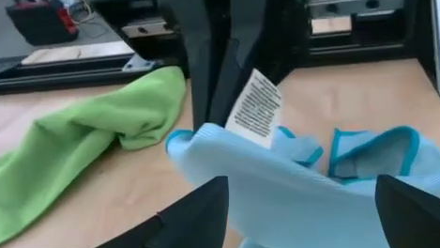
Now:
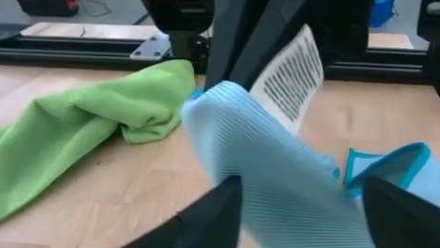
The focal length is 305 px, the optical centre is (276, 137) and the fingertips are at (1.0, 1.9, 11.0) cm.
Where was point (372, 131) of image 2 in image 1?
[357, 108]
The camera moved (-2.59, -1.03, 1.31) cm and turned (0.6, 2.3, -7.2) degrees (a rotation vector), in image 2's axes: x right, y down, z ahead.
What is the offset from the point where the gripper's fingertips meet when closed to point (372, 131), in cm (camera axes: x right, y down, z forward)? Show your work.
Match in image 1: (357, 108)
Lens distortion: small
Without the rotation = (357, 108) rotated by (-0.6, -2.3, 7.2) degrees = (347, 121)
Shift in x = 347 − 372 = -25 px
Pixels from centre = 347 − 276 = 71 px
Depth = (focal length × move right − pixels from centre × move ahead) ÷ shift = (305 × (-2.59) − 71 × 1.31) ÷ (-25) = (-789.95 − 93.01) ÷ (-25) = -882.96 ÷ (-25) = 35.3 cm
Right of the camera = (x − centre x) × depth ÷ focal length = (372 − 276) × 35.3 ÷ 305 = 11.1 cm
Down from the camera = (y − centre y) × depth ÷ focal length = (131 − 137) × 35.3 ÷ 305 = -0.7 cm
Offset = (right, down, depth) − fingertips = (11.1, -0.7, 35.3) − (1.0, 1.9, 11.0) = (10.1, -2.6, 24.3) cm
Would the fingertips close on that exact spot? no
